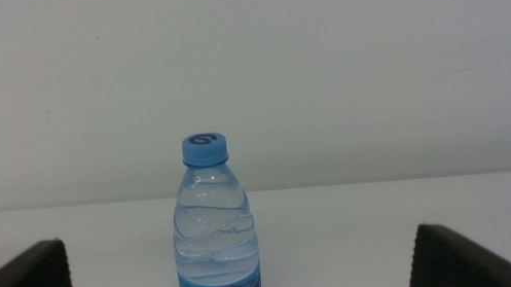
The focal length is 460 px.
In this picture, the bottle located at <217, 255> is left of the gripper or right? left
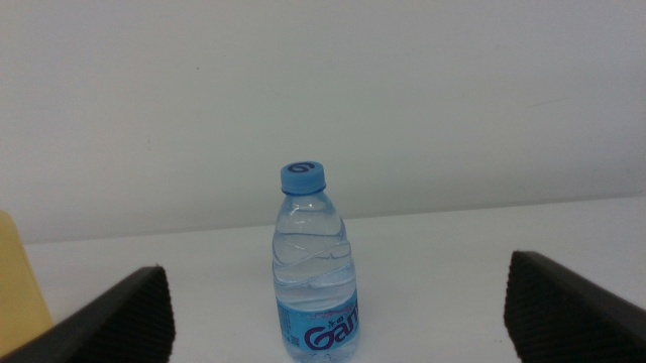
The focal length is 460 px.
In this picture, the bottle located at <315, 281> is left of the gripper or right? left
